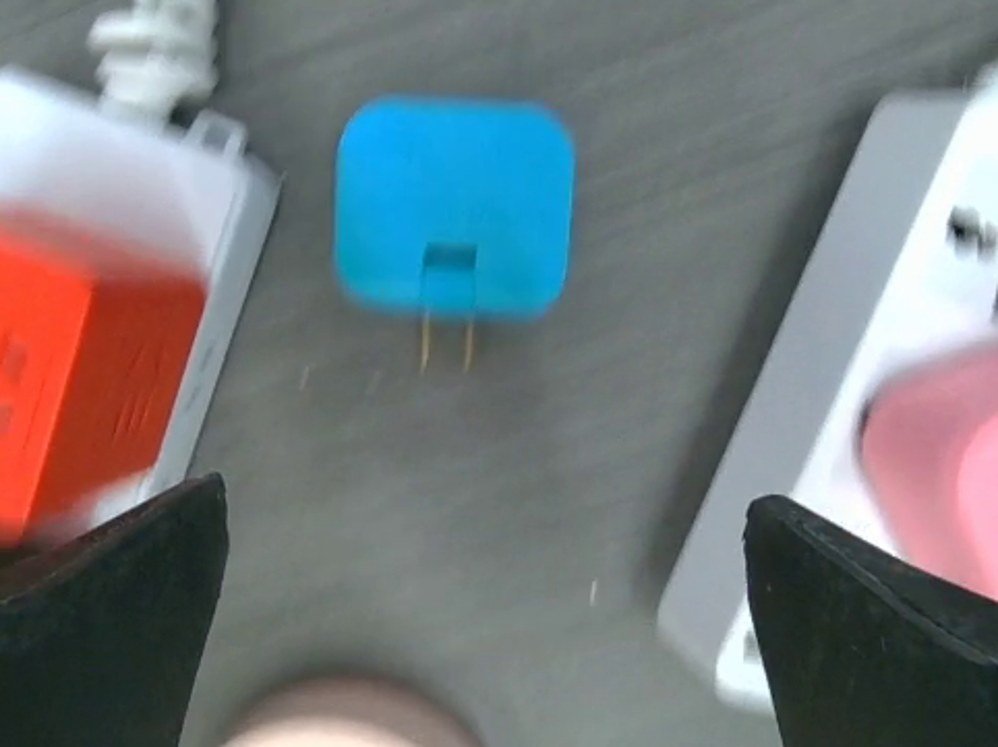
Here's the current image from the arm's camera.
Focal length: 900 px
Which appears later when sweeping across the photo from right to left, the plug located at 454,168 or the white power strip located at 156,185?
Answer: The white power strip.
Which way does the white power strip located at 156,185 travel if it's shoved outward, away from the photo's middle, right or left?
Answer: Left.
